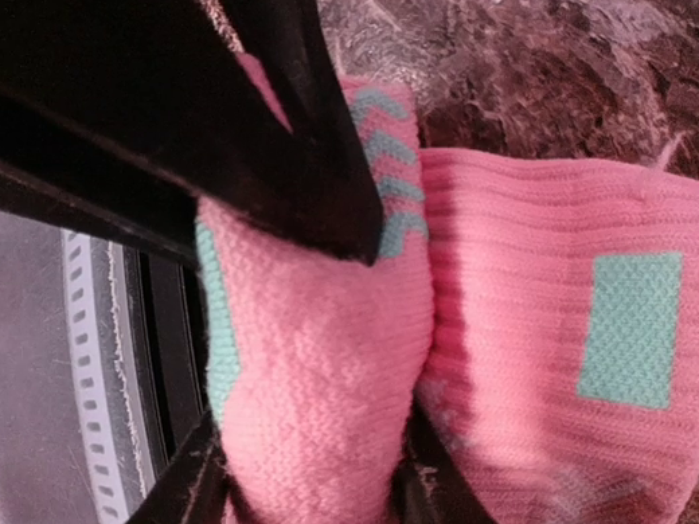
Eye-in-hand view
Guess how far point (519, 406) is from the lens. Tell me briefly.
Answer: That's 6.8 centimeters.
Say the depth of point (148, 325). Tell me briefly.
Answer: Approximately 16.5 centimeters.
Is the camera more than 30 centimeters away from point (190, 367)? Reply YES or NO.
Answer: NO
Need depth of point (307, 313) from the camera. Tell me briefly.
Answer: 5.8 centimeters.
Looking at this photo, what's the depth of point (217, 442)? Tell me briefly.
Answer: Close to 6.3 centimeters.
